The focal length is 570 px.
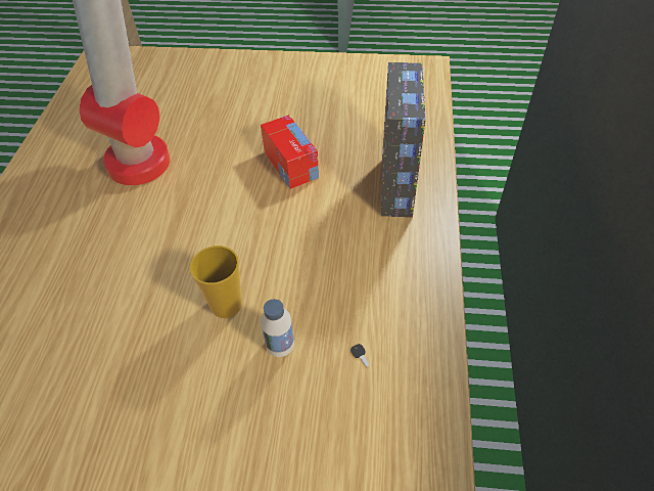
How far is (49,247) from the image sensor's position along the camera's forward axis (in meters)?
1.077

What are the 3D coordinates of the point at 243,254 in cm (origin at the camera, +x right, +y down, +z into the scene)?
(-15.4, 1.6, 105.3)

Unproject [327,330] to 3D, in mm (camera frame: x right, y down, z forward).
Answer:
(1, 142, 945)

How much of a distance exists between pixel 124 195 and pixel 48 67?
5.746 feet

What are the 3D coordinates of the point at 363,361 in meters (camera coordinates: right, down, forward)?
(0.058, 0.184, 0.905)

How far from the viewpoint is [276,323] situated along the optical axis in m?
0.851

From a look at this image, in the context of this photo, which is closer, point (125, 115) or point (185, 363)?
point (185, 363)

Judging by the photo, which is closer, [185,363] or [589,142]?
[185,363]

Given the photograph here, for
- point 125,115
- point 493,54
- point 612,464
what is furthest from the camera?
point 493,54

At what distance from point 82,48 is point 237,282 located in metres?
2.200

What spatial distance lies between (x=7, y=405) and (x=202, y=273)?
355 mm

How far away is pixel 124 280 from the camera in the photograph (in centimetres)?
102.2

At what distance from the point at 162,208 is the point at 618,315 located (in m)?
0.842

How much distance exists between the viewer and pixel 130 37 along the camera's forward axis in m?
2.364

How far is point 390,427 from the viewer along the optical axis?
83.9 centimetres

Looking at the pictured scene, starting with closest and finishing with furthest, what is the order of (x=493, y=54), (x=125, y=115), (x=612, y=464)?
(x=612, y=464) < (x=125, y=115) < (x=493, y=54)

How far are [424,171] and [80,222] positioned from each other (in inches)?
27.44

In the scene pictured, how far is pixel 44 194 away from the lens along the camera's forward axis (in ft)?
3.826

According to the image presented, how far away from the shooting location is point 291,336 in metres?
0.897

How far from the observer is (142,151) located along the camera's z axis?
1153 millimetres

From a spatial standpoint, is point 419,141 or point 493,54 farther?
point 493,54

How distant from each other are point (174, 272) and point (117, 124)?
298mm

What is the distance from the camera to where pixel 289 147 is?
3.687 ft
